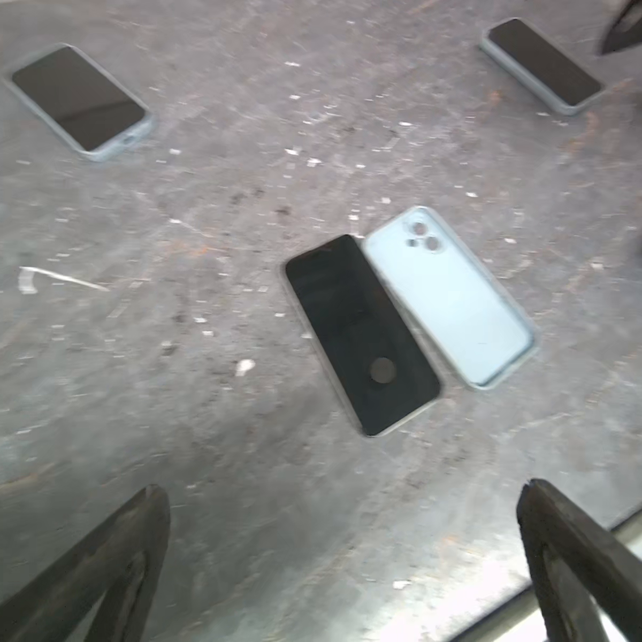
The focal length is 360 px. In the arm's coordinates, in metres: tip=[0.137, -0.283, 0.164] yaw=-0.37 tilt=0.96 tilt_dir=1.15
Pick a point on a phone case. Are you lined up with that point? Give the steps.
Phone case: at (461, 306)
Going straight down, the gripper lands at: (323, 511)
Offset right in the picture ≈ 0.111 m
Offset up in the picture ≈ 0.139 m
Picture right, in the arm's axes = (cos(yaw), sin(yaw)) = (cos(-0.37), sin(-0.37)) = (0.932, -0.362)
Picture up, in the arm's axes = (-sin(yaw), cos(yaw)) = (0.362, 0.932)
Move = offset right × picture right + offset up × picture up = 0.111 × (0.932, -0.362) + 0.139 × (0.362, 0.932) = (0.154, 0.089) m
Goal = tip + move = (0.137, -0.283) + (0.154, 0.089) = (0.291, -0.194) m
Distance to move = √(0.154² + 0.089²) = 0.178 m
Lined up (within 0.02 m)? 0.178 ≥ 0.02, so no
